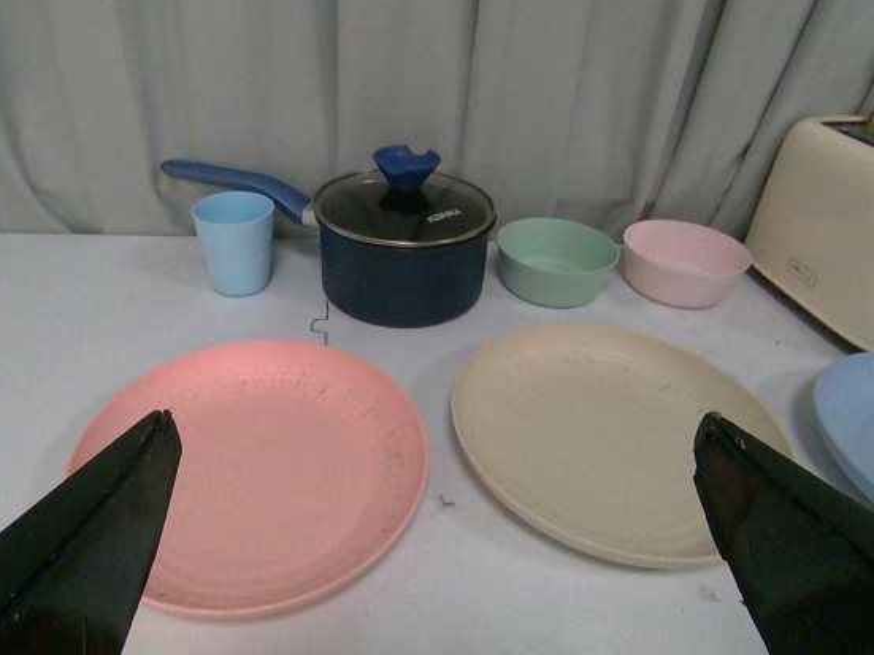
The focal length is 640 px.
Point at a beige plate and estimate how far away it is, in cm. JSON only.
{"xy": [576, 416], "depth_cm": 46.8}
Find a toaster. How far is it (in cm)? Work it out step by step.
Location: (812, 227)
Edges: (809, 119), (809, 313)
Span in the image = 313 - 119 = 194 px
Physical span: about 18.5 cm
Distance from the camera = focal length * physical span / span in the image = 640 * 18.5 / 194 = 61.0 cm
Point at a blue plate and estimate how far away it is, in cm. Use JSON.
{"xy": [844, 394], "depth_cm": 47.3}
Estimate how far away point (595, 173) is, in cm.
66.8
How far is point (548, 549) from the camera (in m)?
0.374
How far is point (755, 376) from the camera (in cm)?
52.4
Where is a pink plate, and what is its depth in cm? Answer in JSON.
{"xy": [300, 479], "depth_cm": 41.4}
